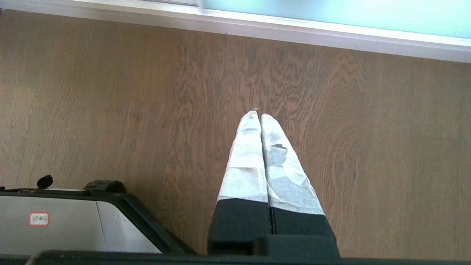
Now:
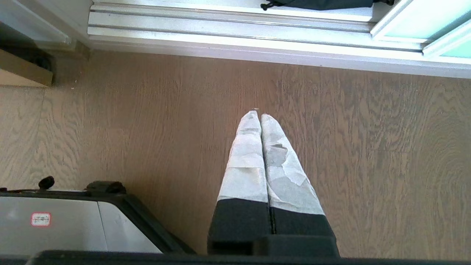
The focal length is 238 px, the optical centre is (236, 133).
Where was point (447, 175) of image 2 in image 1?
[344, 145]
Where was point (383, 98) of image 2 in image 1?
[287, 67]
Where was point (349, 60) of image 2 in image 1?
[250, 27]
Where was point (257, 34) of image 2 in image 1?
out of view
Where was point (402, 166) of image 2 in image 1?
[299, 134]
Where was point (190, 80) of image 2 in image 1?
[99, 43]
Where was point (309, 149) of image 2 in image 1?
[209, 114]
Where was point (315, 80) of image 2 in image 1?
[220, 47]
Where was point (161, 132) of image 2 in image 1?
[67, 92]
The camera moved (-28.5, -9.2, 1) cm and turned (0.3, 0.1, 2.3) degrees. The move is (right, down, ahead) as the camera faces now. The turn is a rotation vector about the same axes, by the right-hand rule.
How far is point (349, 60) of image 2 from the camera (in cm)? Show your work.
Same point in image 1: (250, 27)
Lens distortion: small
Without the rotation = (250, 27) rotated by (-0.3, -0.1, -2.3) degrees = (245, 28)
Parallax in x = 245 - 349 = -104 px
Pixels from centre = 245 - 236 = 9 px
Depth = (focal length × move right - pixels from centre × move ahead) / parallax = (238 × (-28.5) - 9 × 1) / (-104) = (-6783 - 9) / (-104) = -6792 / (-104) = 65.3 cm
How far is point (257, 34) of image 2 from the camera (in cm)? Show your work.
Same point in image 1: out of view, so can't triangulate
Depth ≈ 62.4 cm
